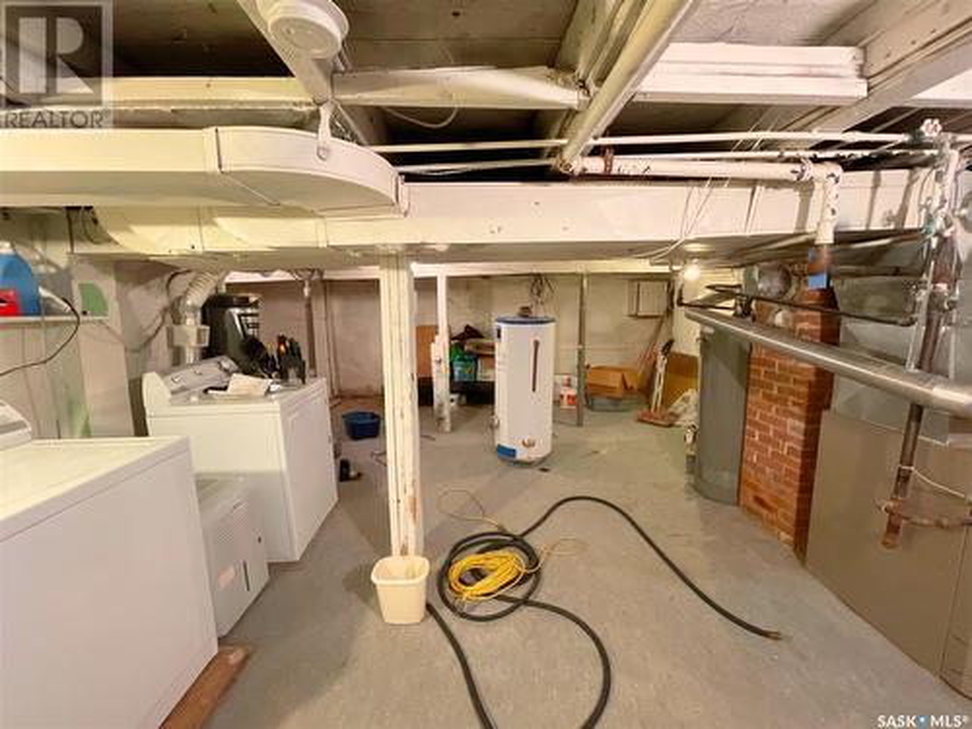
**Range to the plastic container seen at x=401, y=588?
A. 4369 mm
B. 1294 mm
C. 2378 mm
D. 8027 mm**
C

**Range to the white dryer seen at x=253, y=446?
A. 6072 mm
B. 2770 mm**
B

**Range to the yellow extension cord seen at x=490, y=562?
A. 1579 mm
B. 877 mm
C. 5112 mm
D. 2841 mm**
D

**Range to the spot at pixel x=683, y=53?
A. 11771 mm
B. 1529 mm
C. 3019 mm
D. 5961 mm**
B

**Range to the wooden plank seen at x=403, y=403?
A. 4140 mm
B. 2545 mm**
B

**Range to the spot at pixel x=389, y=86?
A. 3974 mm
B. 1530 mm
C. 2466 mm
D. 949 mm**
B

